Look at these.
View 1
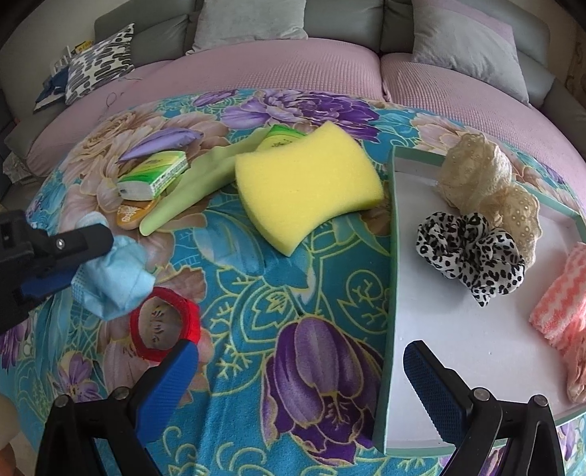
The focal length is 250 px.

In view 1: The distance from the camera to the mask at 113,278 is 10.8 centimeters.
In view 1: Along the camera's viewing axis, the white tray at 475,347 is 12.6 centimeters out.
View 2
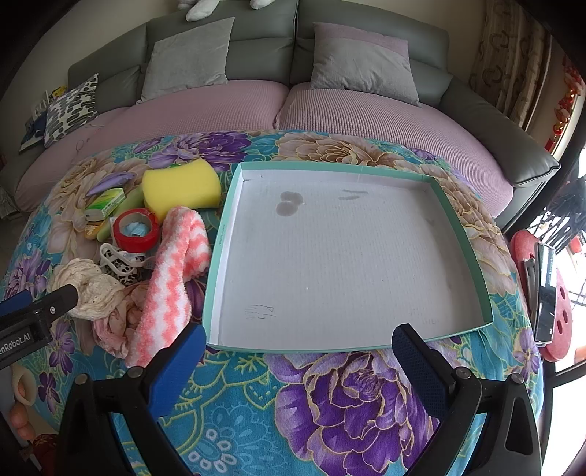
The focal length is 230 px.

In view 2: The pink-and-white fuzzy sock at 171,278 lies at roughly 15.4 centimeters from the camera.
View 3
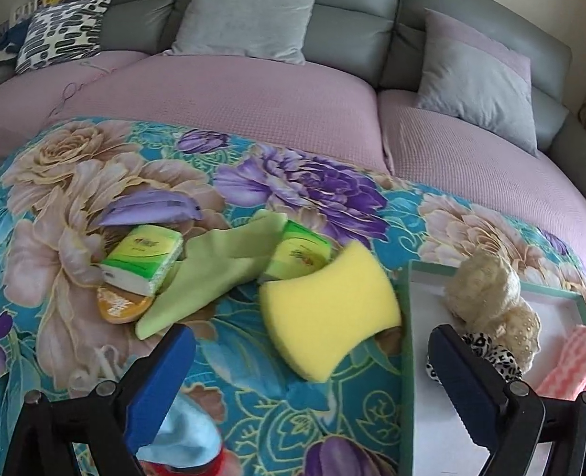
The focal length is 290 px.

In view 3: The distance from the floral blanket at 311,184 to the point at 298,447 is 27.4 centimeters.
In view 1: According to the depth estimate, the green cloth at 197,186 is 20.0 centimeters from the camera.
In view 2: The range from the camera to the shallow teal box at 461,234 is 23.5 centimeters.
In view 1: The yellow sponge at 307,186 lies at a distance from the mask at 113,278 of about 13.2 centimeters.
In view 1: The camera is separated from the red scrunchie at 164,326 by 15.4 centimeters.
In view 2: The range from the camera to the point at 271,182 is 29.6 centimeters.
